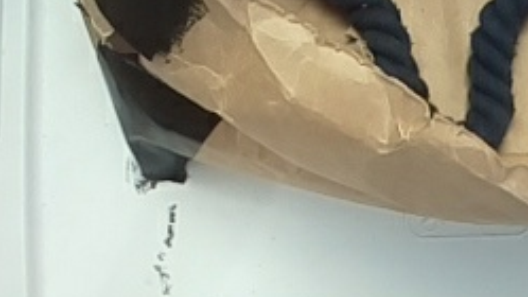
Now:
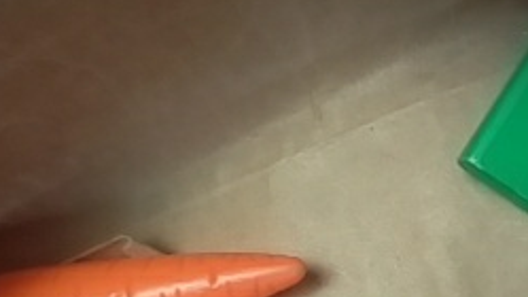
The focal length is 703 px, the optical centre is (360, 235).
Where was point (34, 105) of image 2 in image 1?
out of view
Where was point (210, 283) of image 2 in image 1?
out of view
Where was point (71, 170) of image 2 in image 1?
out of view
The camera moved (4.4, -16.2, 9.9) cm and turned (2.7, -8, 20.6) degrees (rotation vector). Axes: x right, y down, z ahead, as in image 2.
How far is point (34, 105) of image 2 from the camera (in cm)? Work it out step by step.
Match in image 1: out of view, so can't triangulate
Depth ≈ 17.0 cm
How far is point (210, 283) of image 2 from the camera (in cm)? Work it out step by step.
Match in image 1: out of view, so can't triangulate
Depth ≈ 17.1 cm
